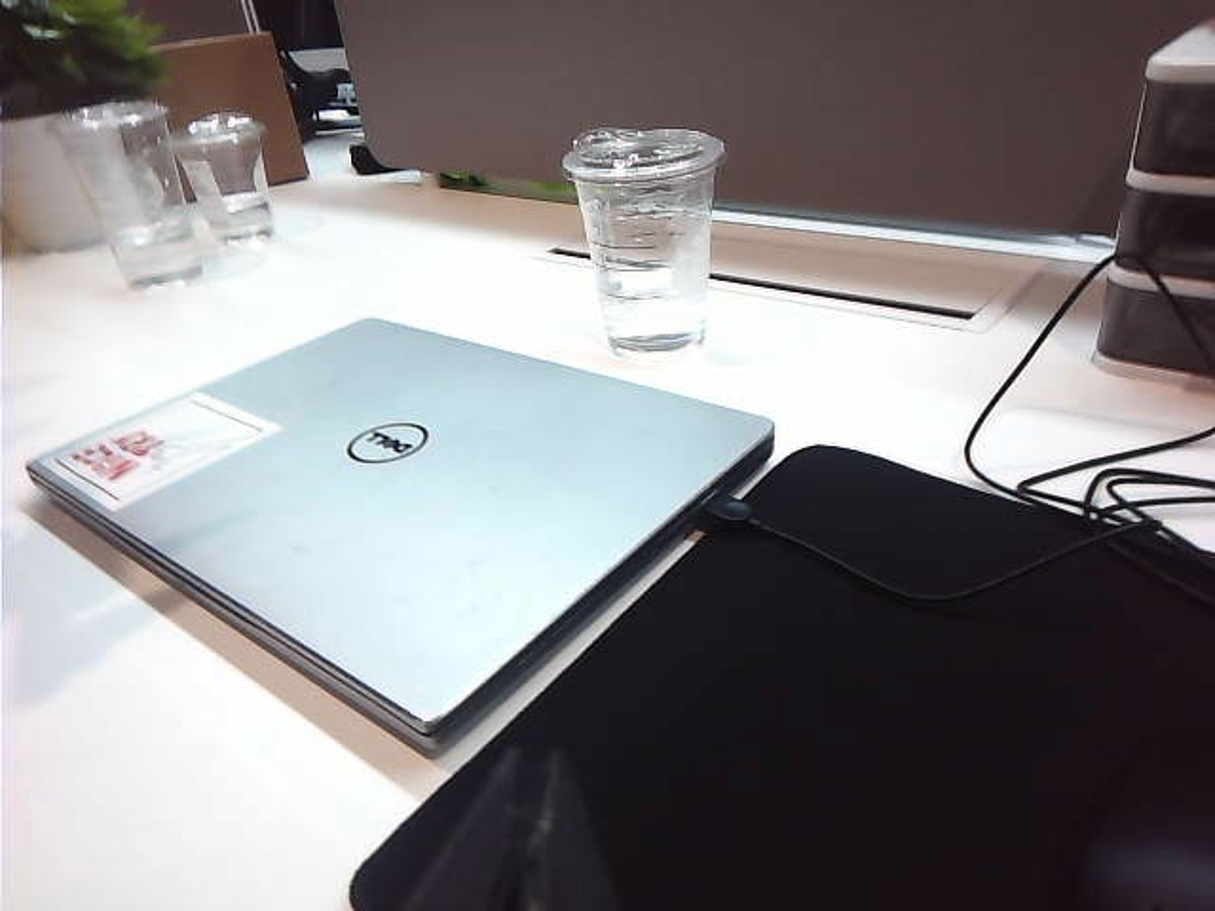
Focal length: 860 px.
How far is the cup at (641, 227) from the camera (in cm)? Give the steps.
Actual size ≈ 13.4 cm
Edges: (638, 352), (644, 130)
Size in the image = √((644 − 638)² + (352 − 130)²) = 222 px
Depth = focal length × actual size ÷ size in the image = 860 × 13.4 ÷ 222 = 51.9 cm
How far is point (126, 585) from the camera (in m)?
0.385
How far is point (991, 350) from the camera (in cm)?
50.9
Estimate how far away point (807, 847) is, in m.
0.239
